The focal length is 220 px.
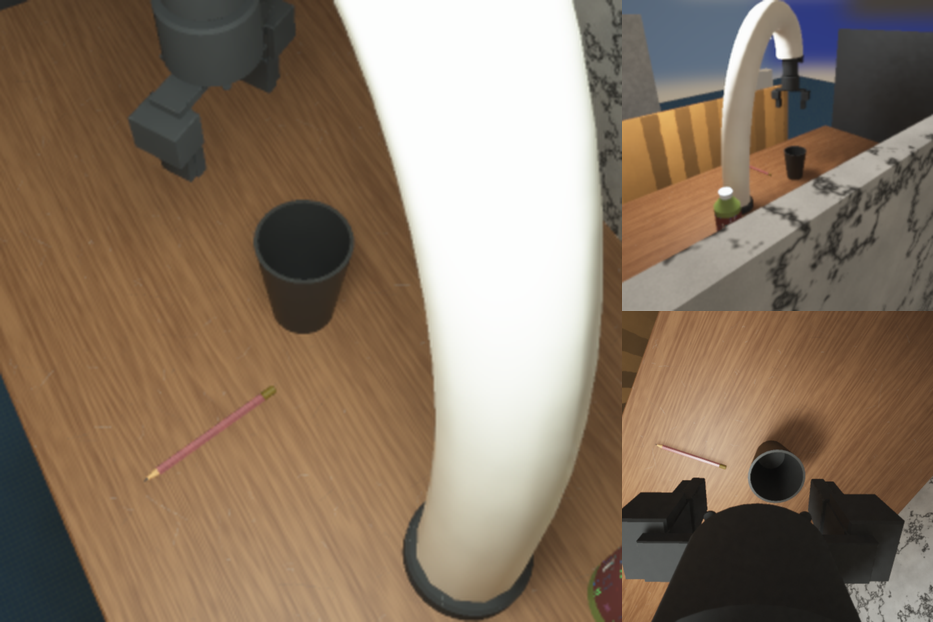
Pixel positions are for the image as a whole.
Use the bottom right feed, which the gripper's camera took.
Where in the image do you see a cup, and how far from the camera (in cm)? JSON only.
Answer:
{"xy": [776, 473], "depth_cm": 35.6}

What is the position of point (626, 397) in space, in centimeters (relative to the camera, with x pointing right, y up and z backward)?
(-61.7, 28.3, -83.3)

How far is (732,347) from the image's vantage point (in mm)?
307

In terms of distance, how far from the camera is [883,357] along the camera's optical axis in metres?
0.335

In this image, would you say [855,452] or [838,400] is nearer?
[838,400]

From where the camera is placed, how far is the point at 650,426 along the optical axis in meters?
0.330

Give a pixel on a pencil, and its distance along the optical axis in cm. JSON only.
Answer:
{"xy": [692, 456], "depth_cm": 34.7}

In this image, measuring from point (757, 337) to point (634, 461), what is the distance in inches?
10.97

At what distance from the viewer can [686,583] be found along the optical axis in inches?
1.87

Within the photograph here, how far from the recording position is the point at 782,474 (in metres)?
0.344

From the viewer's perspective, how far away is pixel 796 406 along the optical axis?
34.5cm

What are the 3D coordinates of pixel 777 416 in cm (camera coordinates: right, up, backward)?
(-0.1, 7.9, -34.7)

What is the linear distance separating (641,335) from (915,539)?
1.098 m

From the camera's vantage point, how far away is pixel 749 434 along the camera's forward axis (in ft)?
1.154

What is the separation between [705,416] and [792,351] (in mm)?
162

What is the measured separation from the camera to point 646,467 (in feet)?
1.153

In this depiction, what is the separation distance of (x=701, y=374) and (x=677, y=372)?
0.036m
